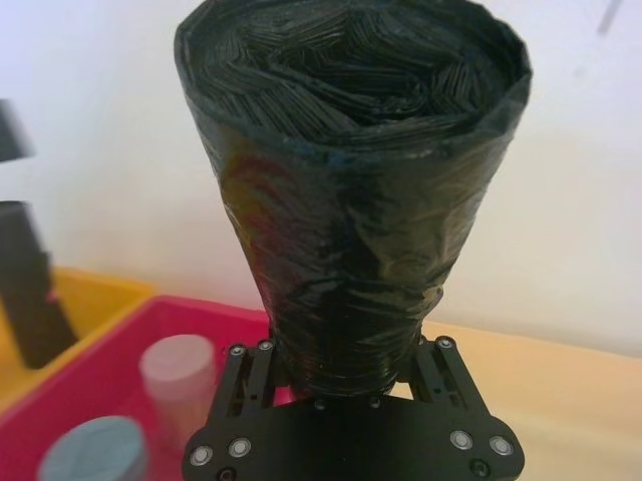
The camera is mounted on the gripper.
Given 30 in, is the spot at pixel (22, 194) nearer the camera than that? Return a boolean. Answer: True
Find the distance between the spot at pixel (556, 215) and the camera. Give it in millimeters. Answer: 295
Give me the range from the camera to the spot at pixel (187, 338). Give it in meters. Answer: 0.306
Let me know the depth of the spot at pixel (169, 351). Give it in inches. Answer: 11.6
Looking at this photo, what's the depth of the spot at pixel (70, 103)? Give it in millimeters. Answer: 393
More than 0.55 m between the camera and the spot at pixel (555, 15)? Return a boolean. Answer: False
